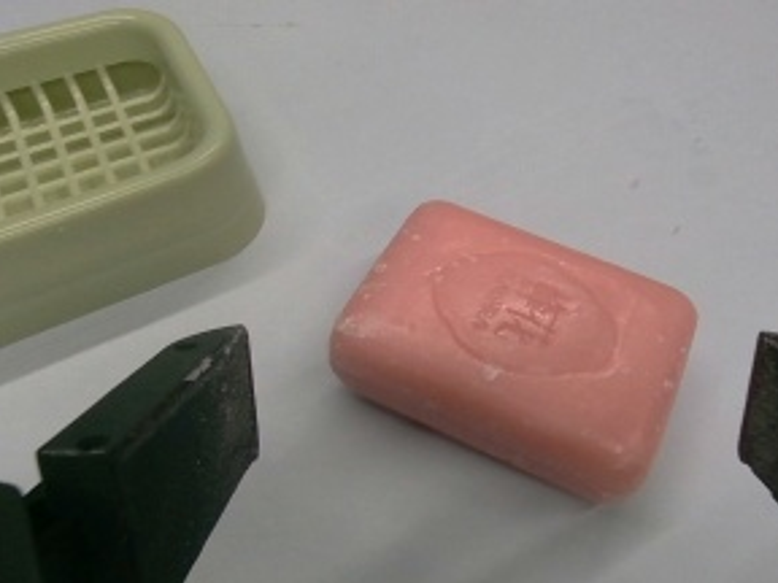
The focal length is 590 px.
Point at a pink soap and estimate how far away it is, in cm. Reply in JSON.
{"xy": [509, 341], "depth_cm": 13.2}
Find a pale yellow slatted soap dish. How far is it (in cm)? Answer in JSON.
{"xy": [33, 114], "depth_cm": 18.8}
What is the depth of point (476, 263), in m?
0.141
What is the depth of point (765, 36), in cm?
25.0
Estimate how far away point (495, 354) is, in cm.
13.0
